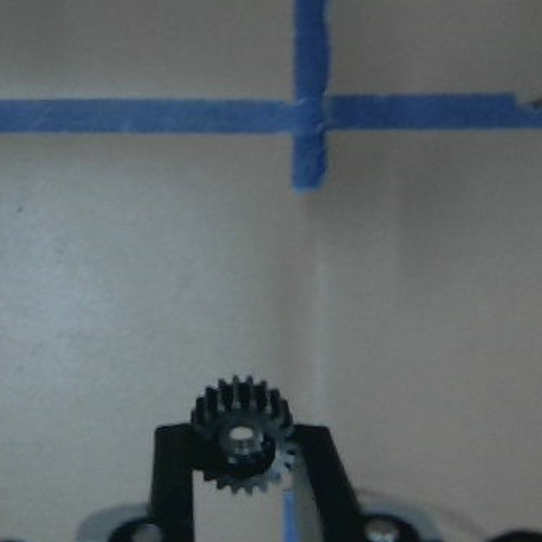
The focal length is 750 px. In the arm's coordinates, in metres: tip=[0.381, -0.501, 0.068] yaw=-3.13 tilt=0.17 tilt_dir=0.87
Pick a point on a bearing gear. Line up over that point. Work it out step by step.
Bearing gear: at (242, 422)
Where the gripper would land: (241, 473)
Error right in the image ≈ 0.000 m
Error up in the image ≈ 0.017 m
Image right, in the arm's axes = (cos(yaw), sin(yaw)) = (cos(-3.13), sin(-3.13)) = (-1.000, -0.012)
Image up, in the arm's axes = (-sin(yaw), cos(yaw)) = (0.012, -1.000)
Move = error right × image right + error up × image up = 0.000 × (-1.000, -0.012) + 0.017 × (0.012, -1.000) = (0.000, -0.017) m
Target = tip + move = (0.381, -0.501) + (0.000, -0.017) = (0.381, -0.518) m
Distance to move = √(0.000² + (-0.017)²) = 0.017 m
Lined up to begin with (within 0.02 m)? 0.017 < 0.02, so yes
